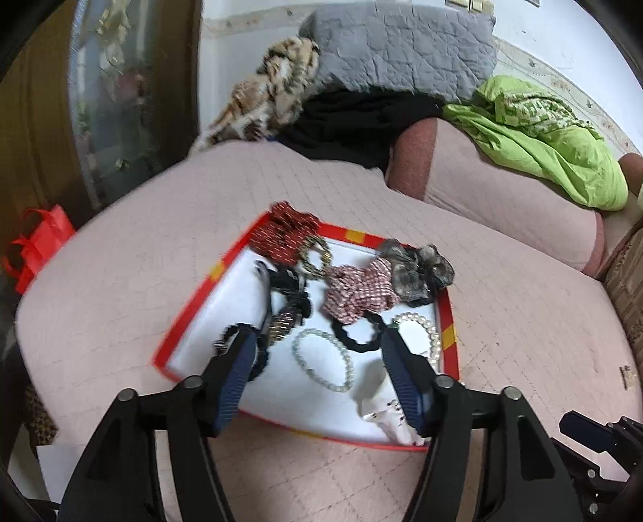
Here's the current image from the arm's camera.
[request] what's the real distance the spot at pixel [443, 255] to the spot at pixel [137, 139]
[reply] Somewhere around 103.4 cm.
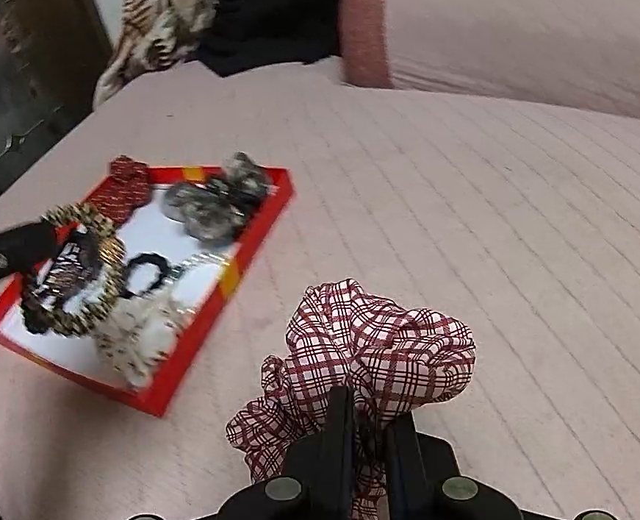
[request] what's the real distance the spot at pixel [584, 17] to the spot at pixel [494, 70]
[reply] Somewhere around 15.1 cm.
